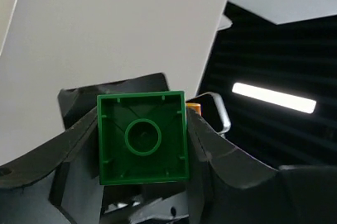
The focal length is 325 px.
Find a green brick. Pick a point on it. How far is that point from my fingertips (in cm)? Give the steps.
Where the fingertips would meet: pixel (150, 112), depth: about 14.9 cm
Green brick: pixel (142, 136), depth: about 12.6 cm
Forward = object depth - fingertip depth = 12.6 - 14.9 = -2.3 cm
Right of the fingertips: about -0.2 cm
Down from the fingertips: about 0.7 cm
Straight-line distance = sqrt(forward^2 + right^2 + down^2) = sqrt((-2.3)^2 + (-0.2)^2 + 0.7^2) = 2.4 cm
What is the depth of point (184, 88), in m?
0.905
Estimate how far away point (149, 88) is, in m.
0.287
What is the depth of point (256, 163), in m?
0.081
